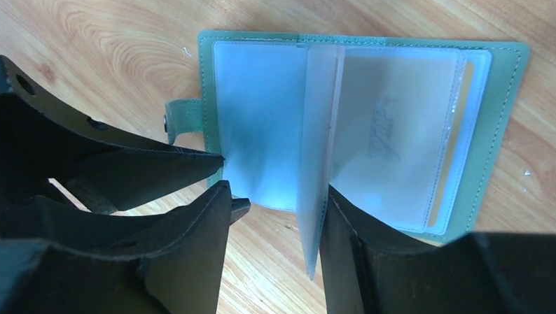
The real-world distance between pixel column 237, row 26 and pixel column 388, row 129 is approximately 10.0 cm.
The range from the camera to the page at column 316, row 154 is 14.1 cm.
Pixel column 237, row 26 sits 16.6 cm from the camera.
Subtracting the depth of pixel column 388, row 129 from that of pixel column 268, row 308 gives 7.1 cm.
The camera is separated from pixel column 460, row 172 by 15.5 cm.
